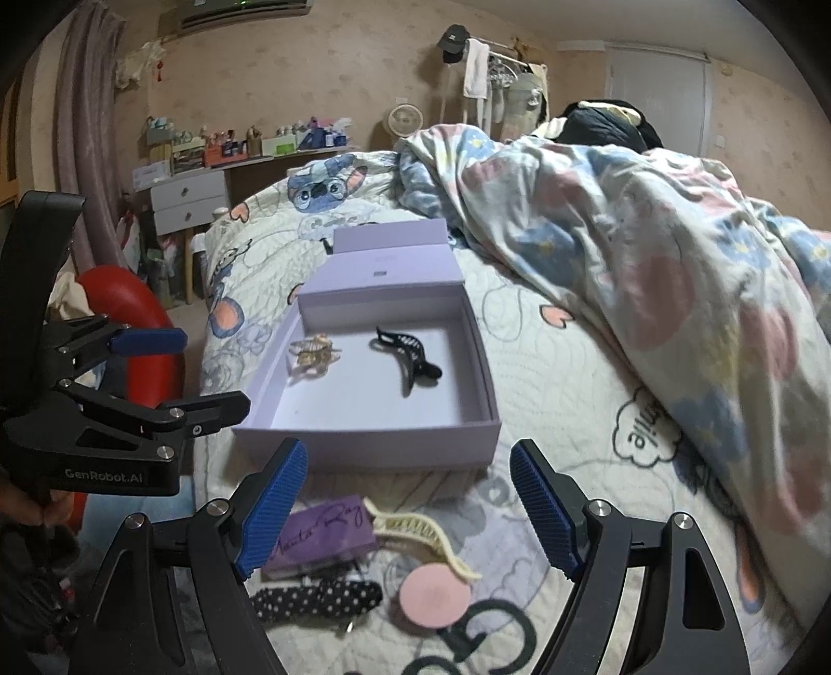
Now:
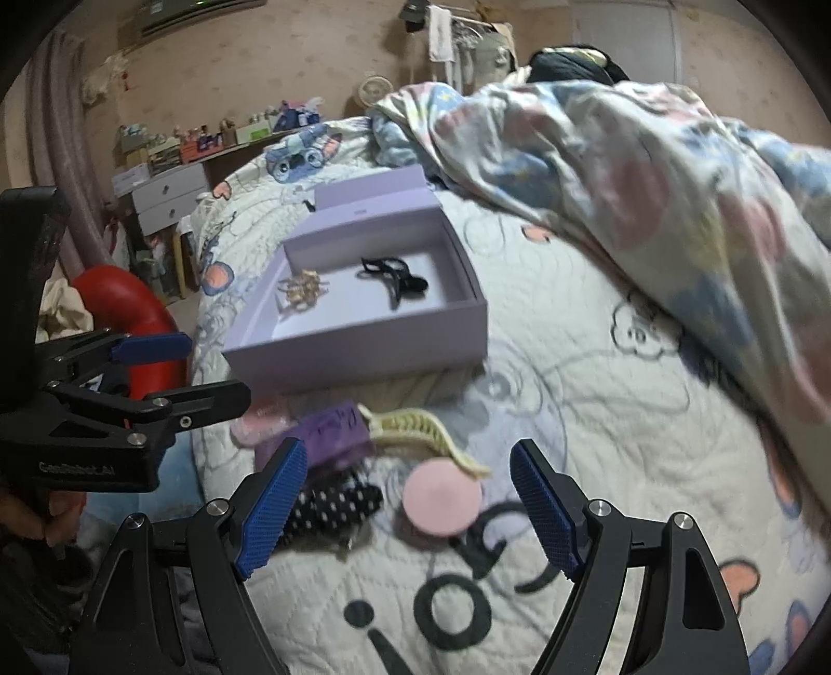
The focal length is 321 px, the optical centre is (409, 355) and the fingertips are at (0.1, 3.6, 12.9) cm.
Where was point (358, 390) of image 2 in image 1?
[364, 481]
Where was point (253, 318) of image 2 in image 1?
[263, 386]
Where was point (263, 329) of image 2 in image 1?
[271, 394]
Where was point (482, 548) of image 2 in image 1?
[464, 637]
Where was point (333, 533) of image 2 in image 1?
[334, 618]
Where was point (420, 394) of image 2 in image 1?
[423, 494]
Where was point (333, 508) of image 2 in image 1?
[338, 602]
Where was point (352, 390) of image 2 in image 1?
[358, 480]
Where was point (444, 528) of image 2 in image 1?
[434, 622]
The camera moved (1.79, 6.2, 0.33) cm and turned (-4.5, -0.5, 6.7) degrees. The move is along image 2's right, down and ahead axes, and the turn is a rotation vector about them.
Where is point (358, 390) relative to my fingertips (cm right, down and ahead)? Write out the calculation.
In image 1: (364, 481)
Lens distortion: too large to triangulate
Estimated depth ≈ 26.7 cm
Right of the camera = (x - centre x) · depth / focal length = (358 - 409) · 26.7 / 321 = -4.2 cm
Down from the camera = (y - centre y) · depth / focal length = (390 - 355) · 26.7 / 321 = 2.9 cm
From the fingertips = (right, down, depth) - fingertips = (-4.2, 2.9, 26.7) - (0.1, 3.6, 12.9) = (-4.3, -0.7, 13.8) cm
Would closing now pinch that exact spot? no
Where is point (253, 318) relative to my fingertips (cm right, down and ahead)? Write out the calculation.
In image 1: (263, 386)
Lens distortion: too large to triangulate
Estimated depth ≈ 30.1 cm
Right of the camera ≈ -16.0 cm
Down from the camera ≈ -3.8 cm
From the fingertips = (right, down, depth) - fingertips = (-16.0, -3.8, 30.1) - (0.1, 3.6, 12.9) = (-16.1, -7.4, 17.2) cm
Would closing now pinch that exact spot? no
